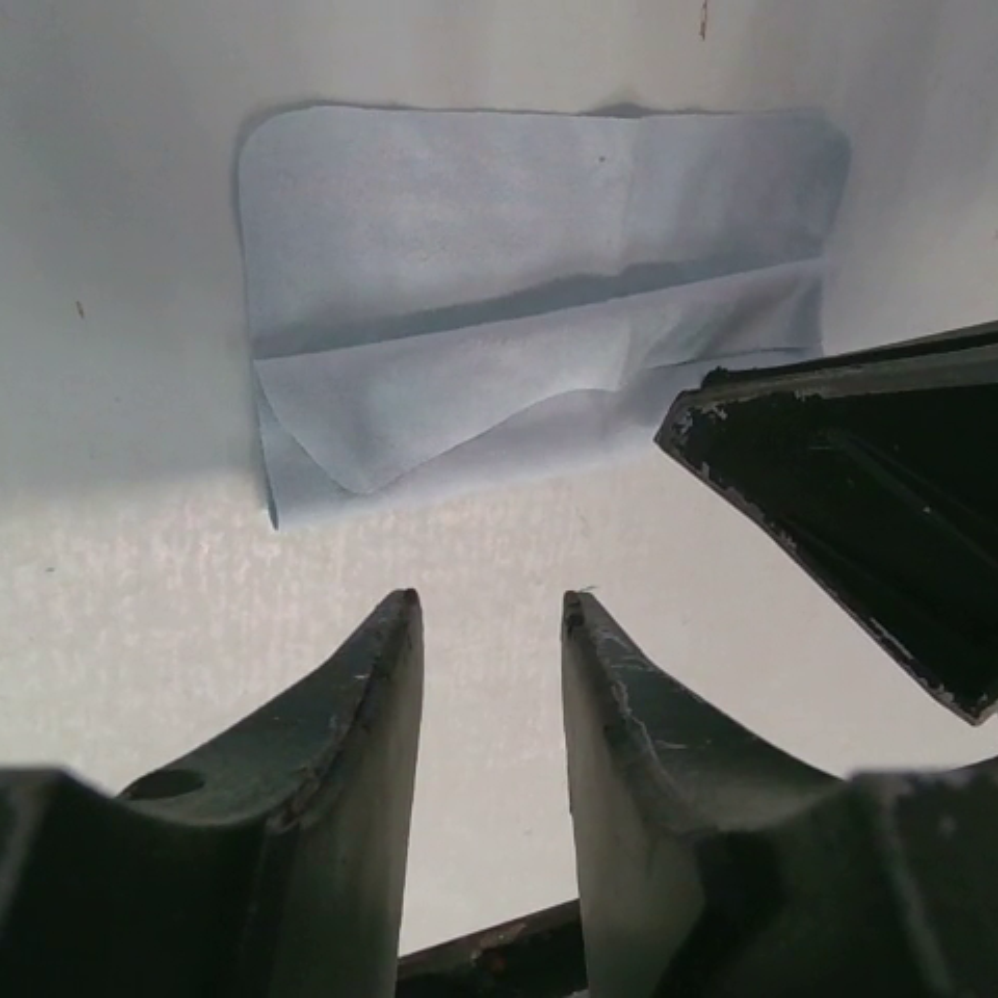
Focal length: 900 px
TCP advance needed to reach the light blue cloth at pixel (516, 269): 6.5 centimetres
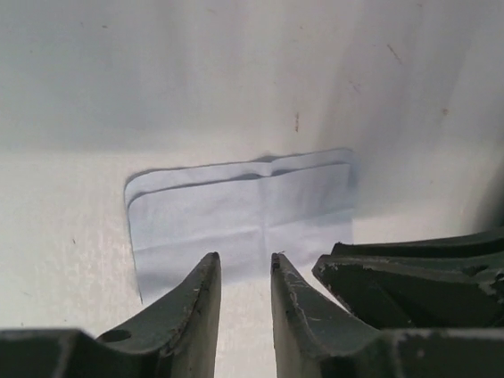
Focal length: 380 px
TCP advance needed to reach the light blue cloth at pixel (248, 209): 5.7 centimetres
